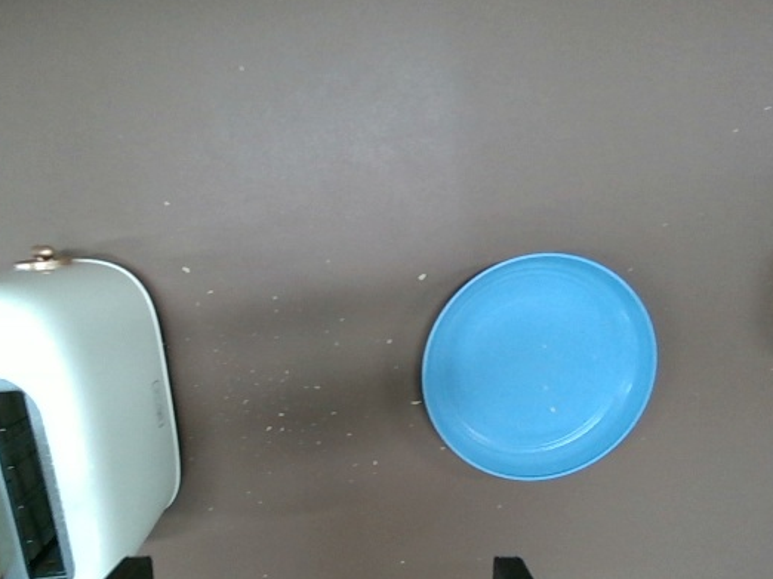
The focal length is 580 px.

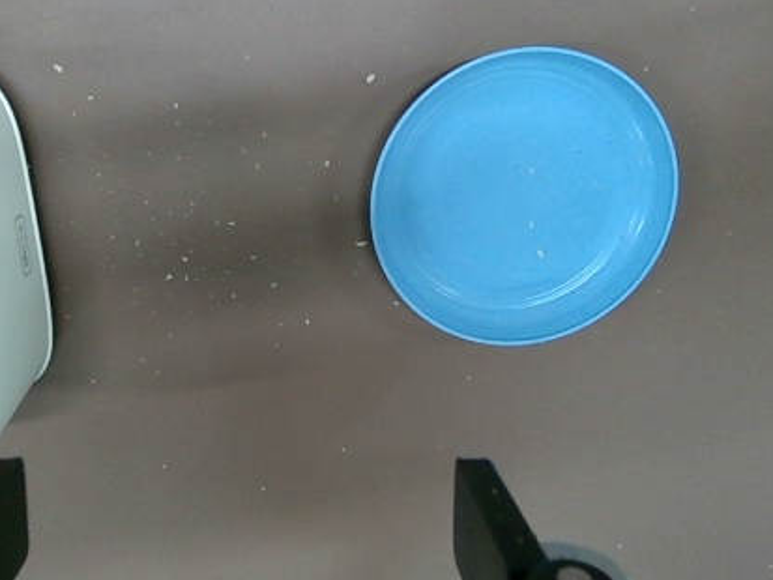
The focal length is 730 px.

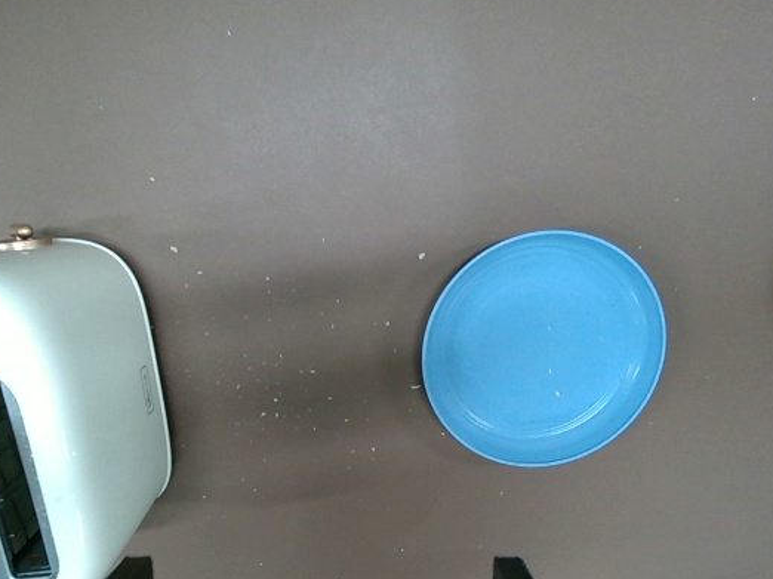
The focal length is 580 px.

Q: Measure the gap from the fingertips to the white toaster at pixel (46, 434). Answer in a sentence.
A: The gap between the jaw tips and the white toaster at pixel (46, 434) is about 0.23 metres.
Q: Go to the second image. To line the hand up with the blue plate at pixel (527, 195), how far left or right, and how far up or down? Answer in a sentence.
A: The gripper is lined up with the blue plate at pixel (527, 195) once it moves 0.17 metres to the right and 0.04 metres up.
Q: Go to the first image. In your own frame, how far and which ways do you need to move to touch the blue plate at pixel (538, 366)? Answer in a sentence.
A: I can touch the blue plate at pixel (538, 366) with my fingertips by moving 0.16 metres to the right, 0.02 metres up and 0.34 metres forward.
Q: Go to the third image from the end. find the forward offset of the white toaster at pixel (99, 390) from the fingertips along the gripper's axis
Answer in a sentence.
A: Only counting the approach direction, the white toaster at pixel (99, 390) is forward of the fingertip plane by 0.21 metres.
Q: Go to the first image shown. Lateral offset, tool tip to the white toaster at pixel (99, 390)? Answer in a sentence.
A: Taken left-right from the claw, the white toaster at pixel (99, 390) is located 0.16 metres to the left.
